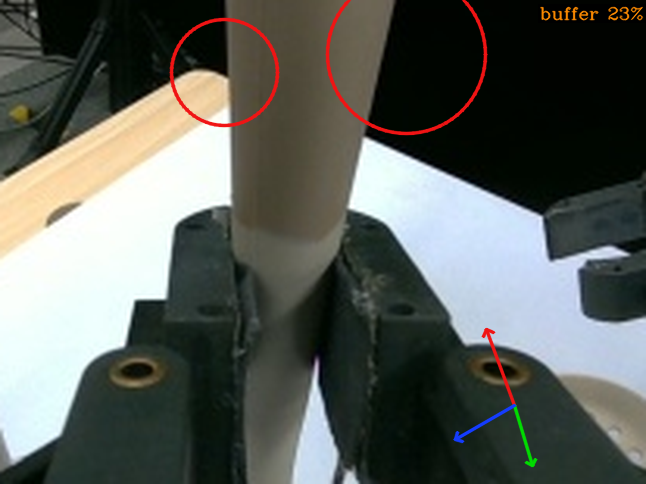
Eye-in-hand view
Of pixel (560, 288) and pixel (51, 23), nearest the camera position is pixel (560, 288).
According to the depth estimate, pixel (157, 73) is 1515 mm from the camera.
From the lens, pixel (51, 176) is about 524 mm away.
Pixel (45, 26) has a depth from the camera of 1458 mm.
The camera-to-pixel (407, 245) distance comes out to 505 mm.
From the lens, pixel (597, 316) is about 254 mm away.
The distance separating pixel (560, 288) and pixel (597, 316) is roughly 252 mm.
